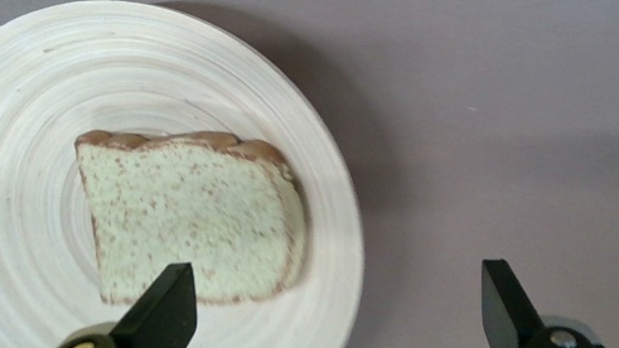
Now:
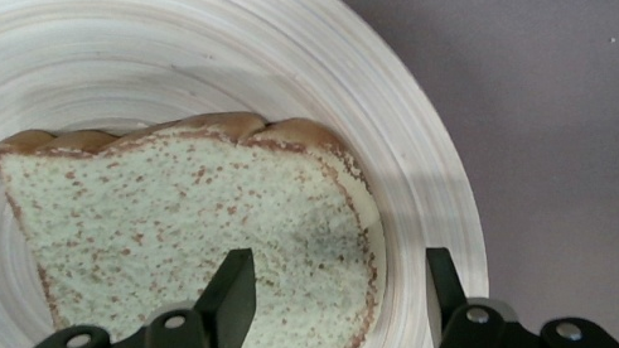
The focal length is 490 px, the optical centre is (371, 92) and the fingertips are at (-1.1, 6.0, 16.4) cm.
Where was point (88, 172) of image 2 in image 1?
[128, 159]
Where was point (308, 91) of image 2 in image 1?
[264, 124]
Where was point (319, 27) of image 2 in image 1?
[270, 88]
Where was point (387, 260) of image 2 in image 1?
[304, 235]
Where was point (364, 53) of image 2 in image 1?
[295, 107]
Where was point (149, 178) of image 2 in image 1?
[163, 167]
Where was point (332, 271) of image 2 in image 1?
[267, 237]
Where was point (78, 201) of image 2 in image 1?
[120, 177]
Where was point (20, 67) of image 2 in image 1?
[97, 91]
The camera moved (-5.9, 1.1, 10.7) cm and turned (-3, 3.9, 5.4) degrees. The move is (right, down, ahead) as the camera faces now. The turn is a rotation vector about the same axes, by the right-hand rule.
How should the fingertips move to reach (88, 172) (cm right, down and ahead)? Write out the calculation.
Same point in image 1: (128, 159)
Lens distortion: small, but the shift is too small to rely on once the turn is undone
Estimated depth ≈ 17.4 cm
Right of the camera = (x − centre x) × depth / focal length = (88 − 371) × 17.4 / 490 = -10.0 cm
Down from the camera = (y − centre y) × depth / focal length = (172 − 92) × 17.4 / 490 = 2.8 cm
Offset = (right, down, depth) − fingertips = (-10.0, 2.8, 17.4) − (-1.1, 6.0, 16.4) = (-8.9, -3.2, 1.0) cm
Between the fingers? no
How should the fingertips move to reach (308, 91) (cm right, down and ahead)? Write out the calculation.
Same point in image 1: (264, 124)
Lens distortion: small
Corrected for the turn = (264, 124) rotated by (3, -3.9, -5.4) degrees = (231, 110)
Disparity in x = 231 − 308 = -77 px
Pixels from centre = 231 − 371 = -140 px
Depth = (focal length × move right − pixels from centre × move ahead) / disparity = (490 × (-5.9) − (-140) × 10.7) / (-77) = (-2891 − (-1498)) / (-77) = -1393 / (-77) = 18.1 cm
Right of the camera = (x − centre x) × depth / focal length = (308 − 371) × 18.1 / 490 = -2.3 cm
Down from the camera = (y − centre y) × depth / focal length = (91 − 92) × 18.1 / 490 = 0.0 cm
Offset = (right, down, depth) − fingertips = (-2.3, 0.0, 18.1) − (-1.1, 6.0, 16.4) = (-1.2, -6.0, 1.7) cm
Between the fingers? no
